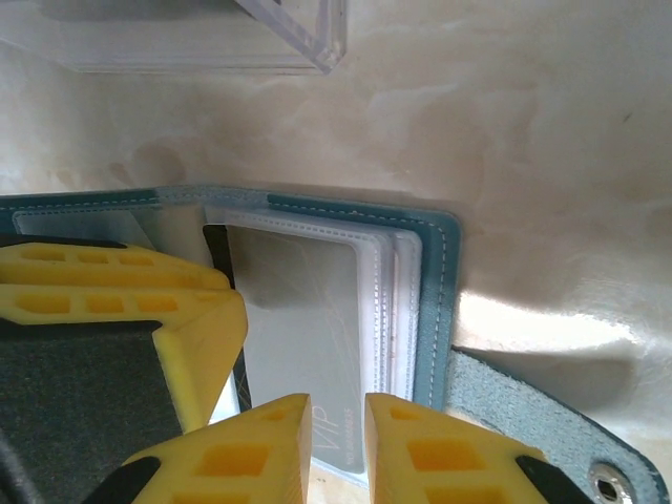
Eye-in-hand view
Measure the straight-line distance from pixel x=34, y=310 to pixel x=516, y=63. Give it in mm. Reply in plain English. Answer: Pixel x=34, y=310 and pixel x=516, y=63 sit about 117 millimetres from each other.
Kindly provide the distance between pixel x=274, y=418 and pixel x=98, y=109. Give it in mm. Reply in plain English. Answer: The straight-line distance between pixel x=274, y=418 and pixel x=98, y=109 is 132 millimetres.
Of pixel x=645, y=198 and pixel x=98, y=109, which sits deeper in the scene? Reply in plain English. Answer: Comparing pixel x=98, y=109 and pixel x=645, y=198, the more distant object is pixel x=98, y=109.
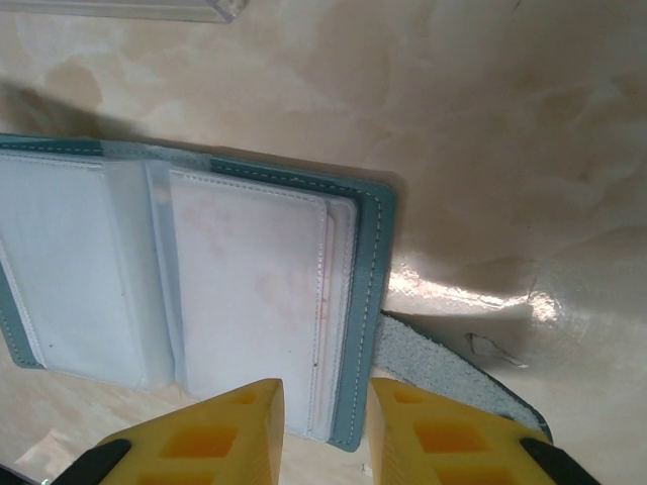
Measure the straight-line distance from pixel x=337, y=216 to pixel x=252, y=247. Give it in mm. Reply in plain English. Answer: Pixel x=337, y=216 and pixel x=252, y=247 sit about 30 millimetres from each other.
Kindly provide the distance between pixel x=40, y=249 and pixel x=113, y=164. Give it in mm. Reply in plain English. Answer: The straight-line distance between pixel x=40, y=249 and pixel x=113, y=164 is 51 millimetres.
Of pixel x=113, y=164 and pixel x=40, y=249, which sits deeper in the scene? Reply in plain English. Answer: Comparing pixel x=40, y=249 and pixel x=113, y=164, the more distant object is pixel x=40, y=249.
